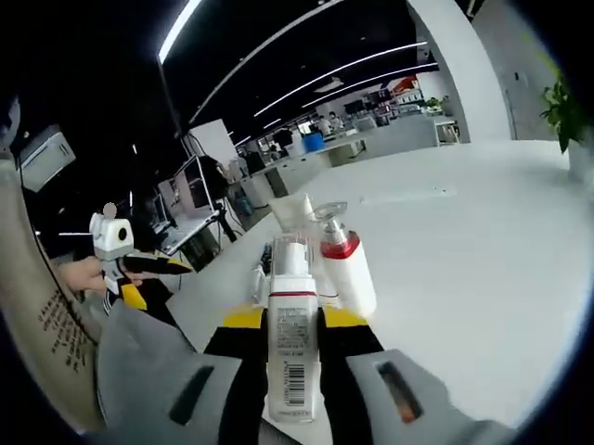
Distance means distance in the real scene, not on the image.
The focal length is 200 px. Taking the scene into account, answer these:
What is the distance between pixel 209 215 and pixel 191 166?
22.0cm

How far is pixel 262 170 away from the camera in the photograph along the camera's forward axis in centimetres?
345.4

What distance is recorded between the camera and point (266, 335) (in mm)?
88

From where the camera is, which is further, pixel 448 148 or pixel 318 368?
pixel 448 148

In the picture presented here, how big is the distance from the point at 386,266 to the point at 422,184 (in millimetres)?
356

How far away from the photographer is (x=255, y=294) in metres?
0.368

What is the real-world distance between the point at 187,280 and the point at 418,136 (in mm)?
1348

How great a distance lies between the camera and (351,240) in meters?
0.199

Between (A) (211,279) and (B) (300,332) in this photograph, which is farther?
(A) (211,279)

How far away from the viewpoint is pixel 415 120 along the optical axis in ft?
2.938

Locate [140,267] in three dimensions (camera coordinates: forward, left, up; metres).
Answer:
(0.255, 0.271, -0.081)

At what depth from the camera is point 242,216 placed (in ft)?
12.226

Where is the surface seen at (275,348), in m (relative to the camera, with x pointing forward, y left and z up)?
(0.090, 0.011, -0.069)

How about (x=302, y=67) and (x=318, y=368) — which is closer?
(x=318, y=368)

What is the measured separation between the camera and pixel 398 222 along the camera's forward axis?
0.401 m

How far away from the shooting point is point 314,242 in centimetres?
23.0

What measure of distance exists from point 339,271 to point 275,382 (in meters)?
0.140
